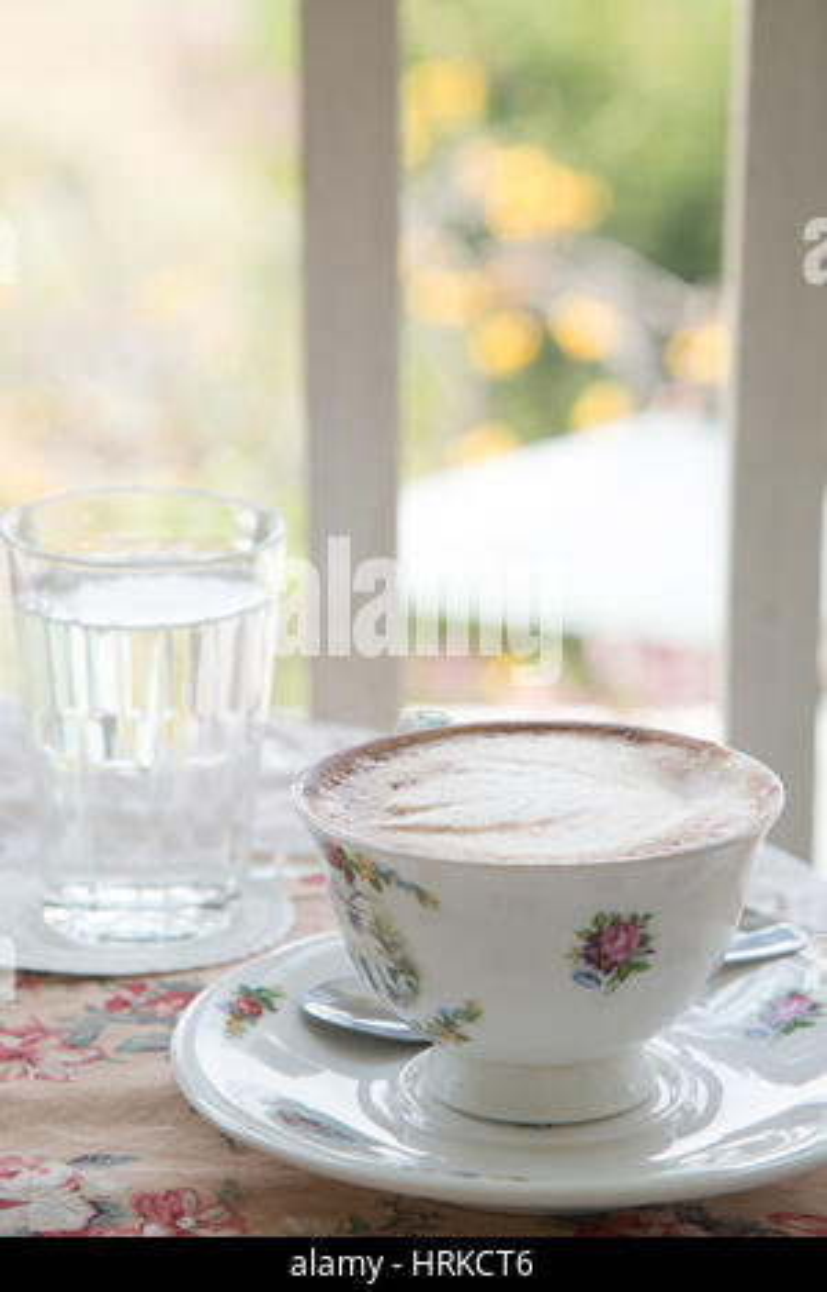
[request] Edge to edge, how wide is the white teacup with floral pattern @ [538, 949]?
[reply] The breadth of the white teacup with floral pattern @ [538, 949] is about 8.0 centimetres.
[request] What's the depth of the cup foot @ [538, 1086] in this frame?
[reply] The cup foot @ [538, 1086] lies at roughly 59.3 centimetres from the camera.
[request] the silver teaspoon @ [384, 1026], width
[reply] The silver teaspoon @ [384, 1026] is roughly 2.3 centimetres across.
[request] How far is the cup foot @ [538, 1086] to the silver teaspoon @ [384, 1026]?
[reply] The cup foot @ [538, 1086] and the silver teaspoon @ [384, 1026] are 5.3 centimetres apart.
